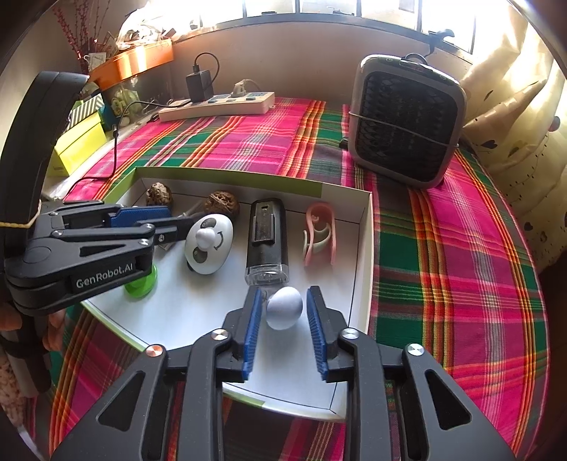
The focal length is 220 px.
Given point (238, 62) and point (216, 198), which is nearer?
point (216, 198)

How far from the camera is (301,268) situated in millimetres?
152

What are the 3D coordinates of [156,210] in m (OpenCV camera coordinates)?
(-0.107, -0.023, 0.164)

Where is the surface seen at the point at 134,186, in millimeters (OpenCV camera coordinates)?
(-165, -57, 199)

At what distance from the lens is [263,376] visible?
0.108 m

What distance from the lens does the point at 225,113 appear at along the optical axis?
354 millimetres

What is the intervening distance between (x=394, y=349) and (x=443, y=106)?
198 mm

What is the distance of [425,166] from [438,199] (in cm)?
5.2

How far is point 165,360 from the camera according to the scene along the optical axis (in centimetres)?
6.1

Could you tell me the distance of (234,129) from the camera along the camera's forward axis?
1.011 feet

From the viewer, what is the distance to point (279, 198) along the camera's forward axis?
0.176 meters

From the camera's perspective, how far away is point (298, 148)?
10.12 inches

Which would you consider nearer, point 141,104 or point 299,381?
point 299,381

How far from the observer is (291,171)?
8.88 inches

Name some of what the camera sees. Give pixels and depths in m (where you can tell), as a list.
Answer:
- tray (365, 248)
- beige power strip (220, 106): 0.345 m
- pale blue-white egg-shaped ball (284, 307): 0.110 m
- green round cap (142, 284)
- grey square fan heater (408, 121): 0.158 m

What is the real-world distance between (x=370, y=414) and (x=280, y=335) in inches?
3.45

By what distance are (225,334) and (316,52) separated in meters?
0.548

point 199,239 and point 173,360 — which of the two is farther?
point 199,239
